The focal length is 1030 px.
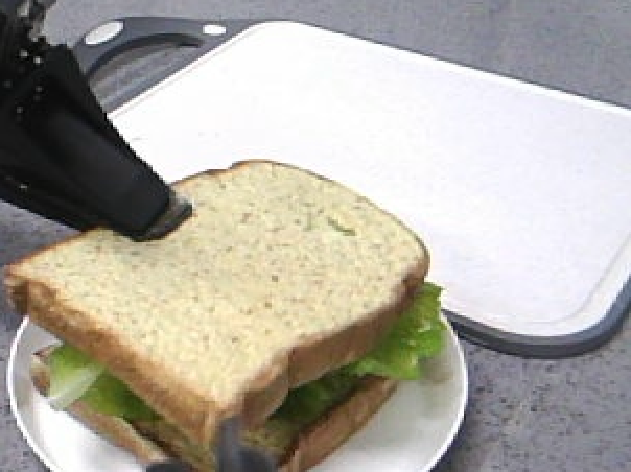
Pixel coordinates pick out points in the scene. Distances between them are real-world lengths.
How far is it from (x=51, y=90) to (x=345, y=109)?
267 millimetres

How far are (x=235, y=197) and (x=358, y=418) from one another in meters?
0.109

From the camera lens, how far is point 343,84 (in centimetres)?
65.4

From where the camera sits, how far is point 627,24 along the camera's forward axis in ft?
2.527

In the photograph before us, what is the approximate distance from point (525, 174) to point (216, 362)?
0.943 feet

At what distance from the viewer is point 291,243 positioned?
1.341ft

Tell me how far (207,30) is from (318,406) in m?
0.395

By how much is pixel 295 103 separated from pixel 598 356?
0.251 meters

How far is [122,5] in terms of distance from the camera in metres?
0.758

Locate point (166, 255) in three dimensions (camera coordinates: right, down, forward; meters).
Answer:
(-0.059, 0.008, 0.402)

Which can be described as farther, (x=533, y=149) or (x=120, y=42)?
(x=120, y=42)

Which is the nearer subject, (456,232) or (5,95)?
(5,95)

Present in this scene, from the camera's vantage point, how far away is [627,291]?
0.493 metres

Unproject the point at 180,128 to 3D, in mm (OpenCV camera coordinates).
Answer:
(-79, -63, 598)

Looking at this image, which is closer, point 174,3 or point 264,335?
point 264,335

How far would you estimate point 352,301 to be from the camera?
369mm

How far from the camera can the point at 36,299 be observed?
14.86 inches

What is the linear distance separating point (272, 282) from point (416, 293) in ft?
0.189

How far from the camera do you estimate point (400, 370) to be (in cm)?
38.8

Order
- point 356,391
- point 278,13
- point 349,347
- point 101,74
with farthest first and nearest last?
point 278,13 > point 101,74 > point 356,391 > point 349,347

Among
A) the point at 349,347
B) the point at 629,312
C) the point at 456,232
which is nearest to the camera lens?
the point at 349,347

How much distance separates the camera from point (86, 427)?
395mm

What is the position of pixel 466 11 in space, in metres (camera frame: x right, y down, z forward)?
(0.109, -0.164, 0.779)
